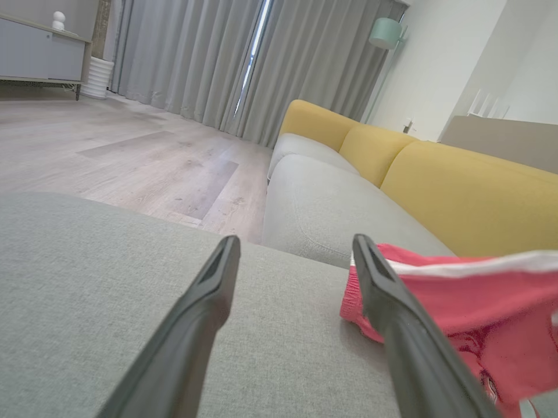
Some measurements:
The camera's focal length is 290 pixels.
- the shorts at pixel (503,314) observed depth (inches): 9.0
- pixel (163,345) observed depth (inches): 2.5
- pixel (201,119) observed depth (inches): 138.6
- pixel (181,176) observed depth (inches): 64.9
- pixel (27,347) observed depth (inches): 7.1
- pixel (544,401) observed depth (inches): 10.8
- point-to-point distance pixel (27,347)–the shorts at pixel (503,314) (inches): 14.2
